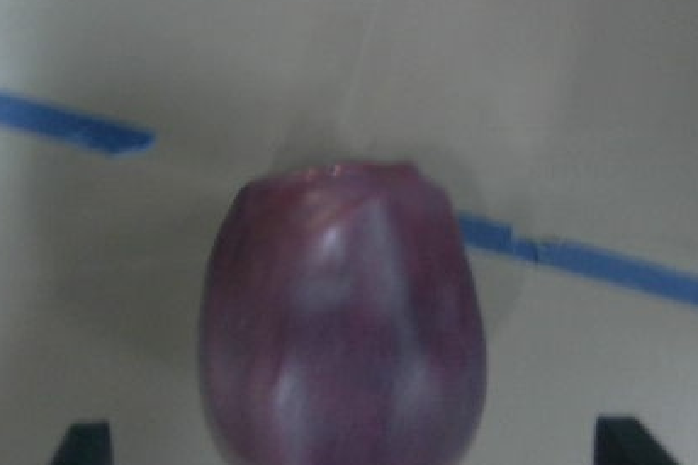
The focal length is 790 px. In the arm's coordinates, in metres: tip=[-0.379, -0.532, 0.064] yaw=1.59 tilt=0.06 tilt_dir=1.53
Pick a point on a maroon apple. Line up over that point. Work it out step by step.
Maroon apple: at (343, 341)
Going straight down, the gripper lands at: (340, 411)
Offset right in the picture ~ 0.001 m
Offset up in the picture ~ 0.015 m
Picture right, in the arm's axes = (cos(yaw), sin(yaw)) = (cos(1.59), sin(1.59)) = (-0.019, 1.000)
Picture up, in the arm's axes = (-sin(yaw), cos(yaw)) = (-1.000, -0.019)
Move = offset right * picture right + offset up * picture up = 0.001 * (-0.019, 1.000) + 0.015 * (-1.000, -0.019) = (-0.015, 0.001) m
Target = tip + move = (-0.379, -0.532) + (-0.015, 0.001) = (-0.394, -0.531) m
Distance to move = sqrt((-0.015)**2 + 0.001**2) = 0.015 m
Lined up before moving (within 0.02 m)? 0.015 < 0.02, so yes
